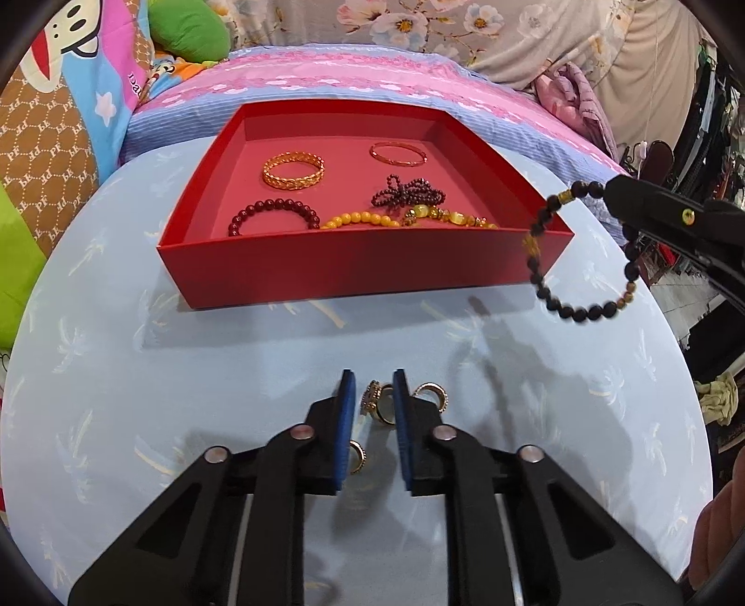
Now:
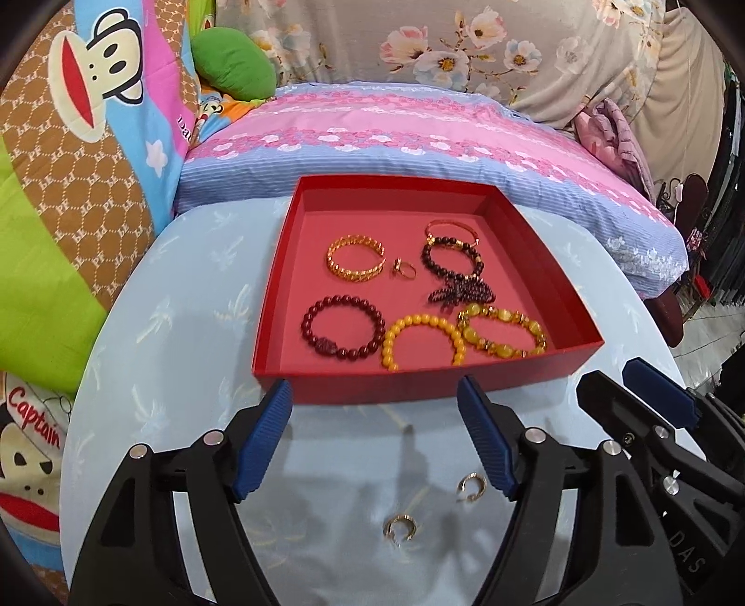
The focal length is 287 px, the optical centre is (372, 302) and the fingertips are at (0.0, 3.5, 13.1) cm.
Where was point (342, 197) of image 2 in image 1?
[284, 123]
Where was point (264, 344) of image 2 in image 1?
[181, 228]
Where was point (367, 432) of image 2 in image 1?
[299, 332]
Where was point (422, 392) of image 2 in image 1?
[360, 278]
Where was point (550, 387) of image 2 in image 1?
[515, 292]
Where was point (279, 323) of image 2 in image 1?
[204, 221]
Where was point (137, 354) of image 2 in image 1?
[68, 287]
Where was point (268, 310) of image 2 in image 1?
[189, 200]
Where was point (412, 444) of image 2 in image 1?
[355, 344]
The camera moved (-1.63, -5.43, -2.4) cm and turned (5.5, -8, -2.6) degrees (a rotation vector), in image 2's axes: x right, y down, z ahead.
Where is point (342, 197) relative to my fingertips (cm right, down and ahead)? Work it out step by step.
In image 1: (284, 123)
Lens distortion: too large to triangulate
Estimated depth ≈ 31.9 cm
Right of the camera ≈ -3.5 cm
Down from the camera ≈ -12.3 cm
Offset = (right, down, depth) - fingertips = (-3.5, -12.3, 31.9) - (0.0, 3.5, 13.1) = (-3.5, -15.8, 18.8) cm
Between the fingers? no
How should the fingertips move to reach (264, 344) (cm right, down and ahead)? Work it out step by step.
In image 1: (181, 228)
Lens distortion: too large to triangulate
Estimated depth ≈ 16.4 cm
Right of the camera ≈ -6.5 cm
Down from the camera ≈ 2.5 cm
Offset = (right, down, depth) - fingertips = (-6.5, 2.5, 16.4) - (0.0, 3.5, 13.1) = (-6.5, -1.0, 3.3) cm
Between the fingers? no
